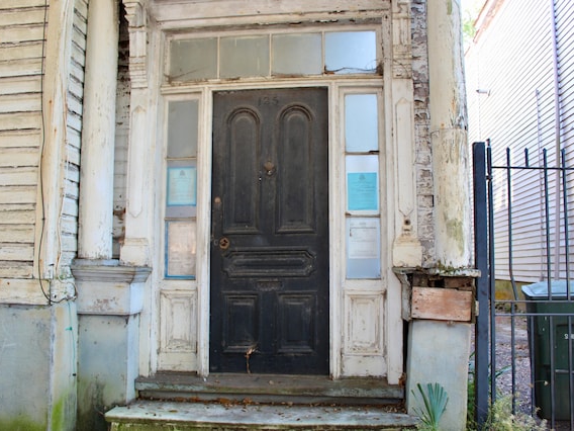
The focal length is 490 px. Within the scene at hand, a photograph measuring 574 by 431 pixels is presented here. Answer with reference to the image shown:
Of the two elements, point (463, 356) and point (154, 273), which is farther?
point (154, 273)

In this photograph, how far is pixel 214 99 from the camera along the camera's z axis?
418 centimetres

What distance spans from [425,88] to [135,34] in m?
2.39

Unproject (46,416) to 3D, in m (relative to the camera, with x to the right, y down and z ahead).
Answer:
(-1.66, 1.39, 3.41)

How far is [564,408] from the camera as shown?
3739 mm

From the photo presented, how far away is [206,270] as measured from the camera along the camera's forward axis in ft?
13.1

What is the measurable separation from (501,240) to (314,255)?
1098cm

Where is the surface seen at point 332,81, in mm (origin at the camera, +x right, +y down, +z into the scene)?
(375, -1093, 4029)

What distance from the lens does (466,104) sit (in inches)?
144

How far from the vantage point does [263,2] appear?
13.4 ft

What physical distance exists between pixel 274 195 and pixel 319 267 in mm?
691

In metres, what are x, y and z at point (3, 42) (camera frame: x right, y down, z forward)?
(-2.15, -1.31, 3.73)

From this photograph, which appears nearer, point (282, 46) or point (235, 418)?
point (235, 418)

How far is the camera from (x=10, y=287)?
138 inches

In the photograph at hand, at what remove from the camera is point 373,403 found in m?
3.70

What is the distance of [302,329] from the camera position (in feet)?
13.0

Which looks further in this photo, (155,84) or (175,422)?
(155,84)

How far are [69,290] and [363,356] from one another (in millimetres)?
2280

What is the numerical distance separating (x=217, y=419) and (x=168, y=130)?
2328mm

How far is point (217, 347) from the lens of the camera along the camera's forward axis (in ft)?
13.2

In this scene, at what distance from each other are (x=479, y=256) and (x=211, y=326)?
2134 millimetres
